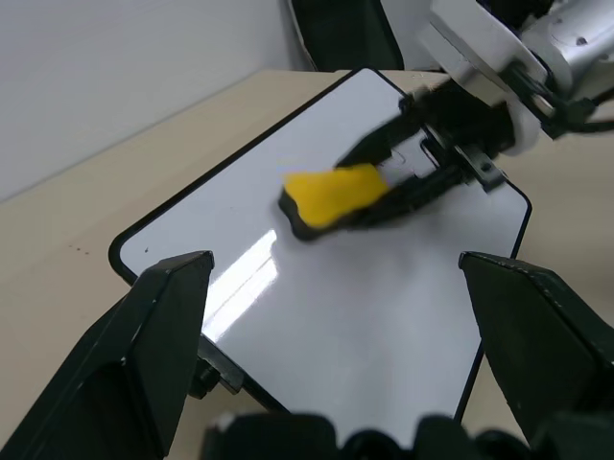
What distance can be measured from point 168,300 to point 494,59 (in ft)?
0.56

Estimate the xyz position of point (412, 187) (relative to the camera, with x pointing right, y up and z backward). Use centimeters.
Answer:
(6.0, 2.6, -22.2)

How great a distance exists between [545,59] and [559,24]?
22 mm

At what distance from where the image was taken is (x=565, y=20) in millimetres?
198

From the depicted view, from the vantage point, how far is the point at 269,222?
0.22 metres

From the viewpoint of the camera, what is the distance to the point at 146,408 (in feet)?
0.21

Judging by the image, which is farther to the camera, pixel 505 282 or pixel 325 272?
pixel 325 272

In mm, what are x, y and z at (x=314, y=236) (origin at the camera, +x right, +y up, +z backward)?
(3, -3, -218)

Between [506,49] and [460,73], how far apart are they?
21 millimetres

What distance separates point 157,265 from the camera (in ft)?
0.27

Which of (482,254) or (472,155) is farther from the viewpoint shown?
(472,155)

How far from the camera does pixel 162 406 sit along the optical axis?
0.07 meters

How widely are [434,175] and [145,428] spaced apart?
198mm

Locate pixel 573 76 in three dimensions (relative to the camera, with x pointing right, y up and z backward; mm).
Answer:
(134, 80, -191)

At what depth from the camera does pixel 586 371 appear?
0.06m

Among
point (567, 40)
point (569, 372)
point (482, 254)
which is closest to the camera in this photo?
point (569, 372)

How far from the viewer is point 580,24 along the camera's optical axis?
0.19m

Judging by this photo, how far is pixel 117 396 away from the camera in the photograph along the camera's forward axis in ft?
0.20

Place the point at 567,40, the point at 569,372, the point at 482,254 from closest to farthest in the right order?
the point at 569,372
the point at 482,254
the point at 567,40

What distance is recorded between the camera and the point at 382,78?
329 mm

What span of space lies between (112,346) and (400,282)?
188 mm
